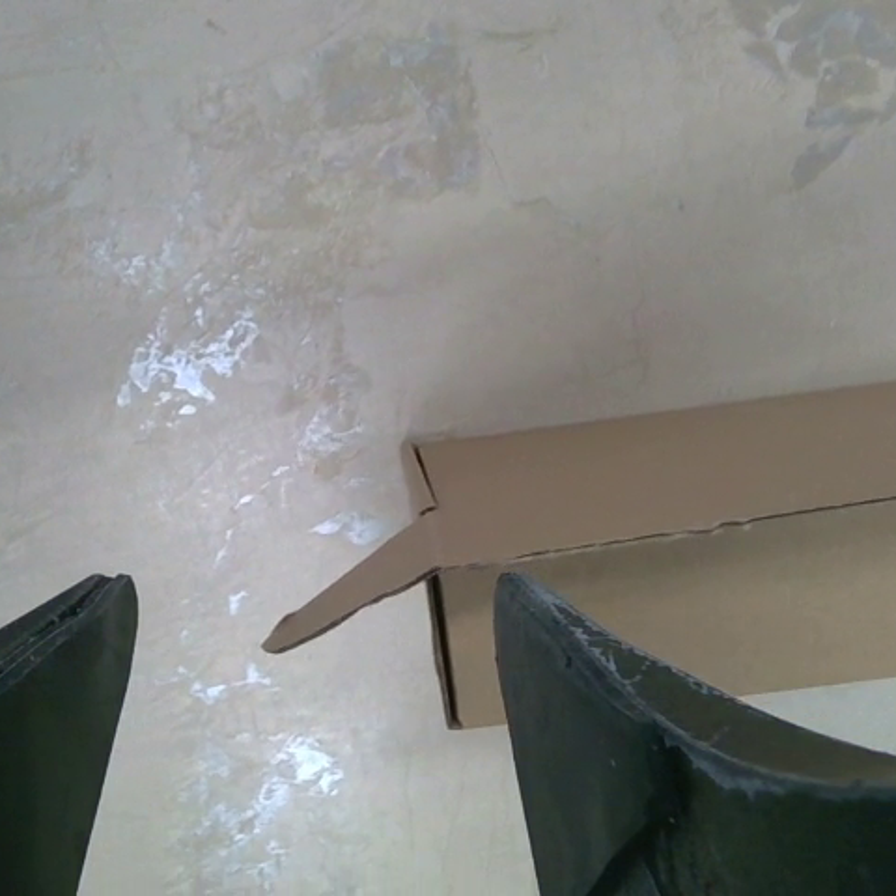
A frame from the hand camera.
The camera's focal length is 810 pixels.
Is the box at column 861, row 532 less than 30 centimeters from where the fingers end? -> yes
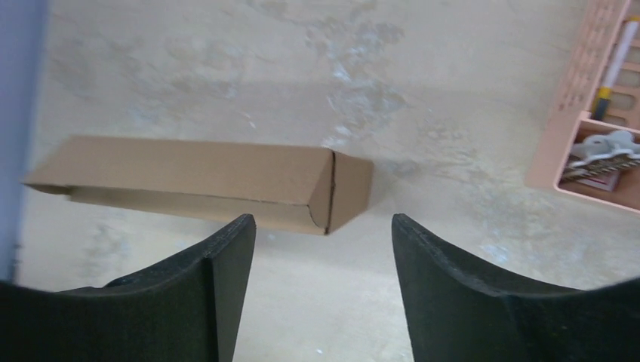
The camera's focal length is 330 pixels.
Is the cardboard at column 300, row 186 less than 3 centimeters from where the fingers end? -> no
